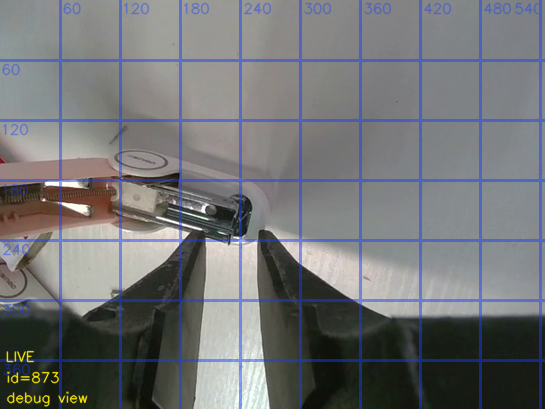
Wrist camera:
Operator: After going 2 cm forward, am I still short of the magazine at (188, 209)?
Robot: no
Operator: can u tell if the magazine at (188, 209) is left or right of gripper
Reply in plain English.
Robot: Relative to my fingers, the magazine at (188, 209) is on my left.
